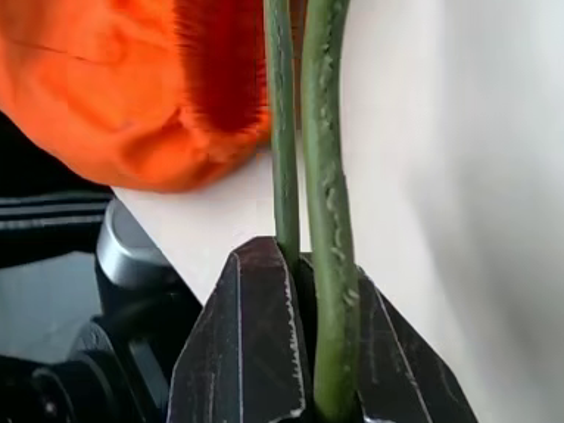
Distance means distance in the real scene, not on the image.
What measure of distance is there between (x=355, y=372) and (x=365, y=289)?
14 millimetres

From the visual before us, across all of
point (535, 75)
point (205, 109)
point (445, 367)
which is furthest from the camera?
point (205, 109)

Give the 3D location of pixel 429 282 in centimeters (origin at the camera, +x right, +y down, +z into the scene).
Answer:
(3.7, 1.8, 14.7)

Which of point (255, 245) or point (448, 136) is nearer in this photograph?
point (255, 245)

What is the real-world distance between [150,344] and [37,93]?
7.33 inches

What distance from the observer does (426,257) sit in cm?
14.7

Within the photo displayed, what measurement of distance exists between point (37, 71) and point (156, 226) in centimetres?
7.9

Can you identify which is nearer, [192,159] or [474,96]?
[474,96]

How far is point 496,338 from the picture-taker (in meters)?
0.14

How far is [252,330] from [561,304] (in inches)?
3.39

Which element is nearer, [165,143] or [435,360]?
[435,360]

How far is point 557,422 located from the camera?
0.416 feet

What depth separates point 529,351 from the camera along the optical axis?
0.13 m

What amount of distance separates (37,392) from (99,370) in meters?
0.04

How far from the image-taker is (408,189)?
14.9cm

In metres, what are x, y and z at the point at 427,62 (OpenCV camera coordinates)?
(0.035, -0.036, 0.143)

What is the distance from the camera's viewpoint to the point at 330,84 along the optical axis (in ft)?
0.21

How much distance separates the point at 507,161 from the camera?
0.429 feet

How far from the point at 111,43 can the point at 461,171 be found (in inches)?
4.76

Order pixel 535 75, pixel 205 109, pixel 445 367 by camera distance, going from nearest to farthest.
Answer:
pixel 445 367 < pixel 535 75 < pixel 205 109

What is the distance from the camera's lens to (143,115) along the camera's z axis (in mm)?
186

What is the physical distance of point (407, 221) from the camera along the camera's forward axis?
150 millimetres

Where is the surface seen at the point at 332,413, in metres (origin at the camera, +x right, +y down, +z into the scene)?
(0.005, 0.021, 0.061)
